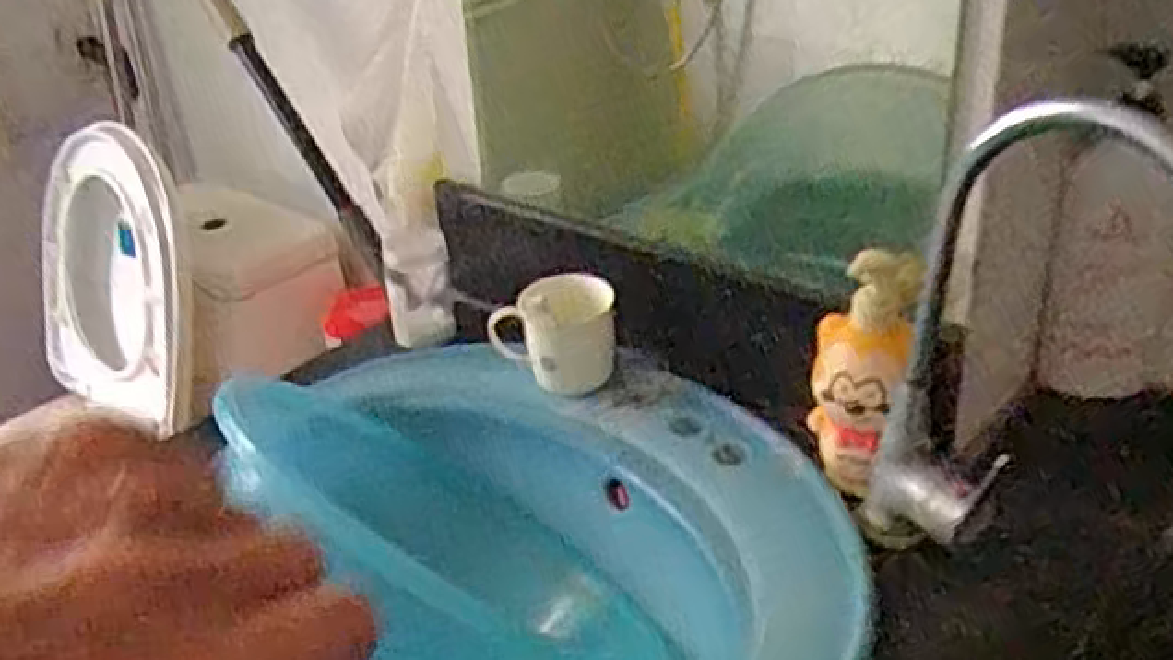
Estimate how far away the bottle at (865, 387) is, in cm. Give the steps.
Edge pixels: (884, 247), (845, 494)
Real size ~ 17.7 cm
Size in the image = sqrt((884 - 845)**2 + (494 - 247)**2) = 250 px
Focal length ~ 1120 px
Distance from the camera = focal length * real size / size in the image = 1120 * 17.7 / 250 = 79.3 cm
